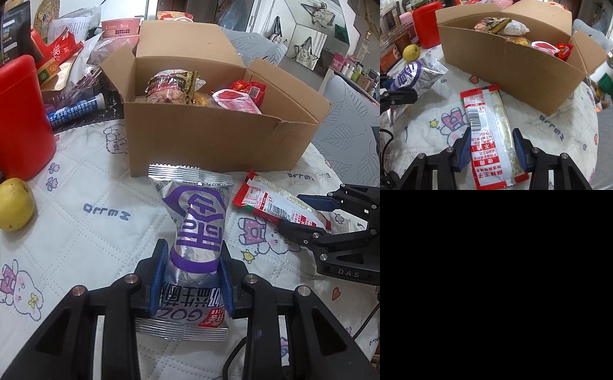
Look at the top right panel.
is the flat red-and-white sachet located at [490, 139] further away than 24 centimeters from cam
no

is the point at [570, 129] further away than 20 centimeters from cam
no

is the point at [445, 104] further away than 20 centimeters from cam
no

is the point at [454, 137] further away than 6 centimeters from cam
yes

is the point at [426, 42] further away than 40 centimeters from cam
no

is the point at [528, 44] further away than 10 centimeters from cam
yes

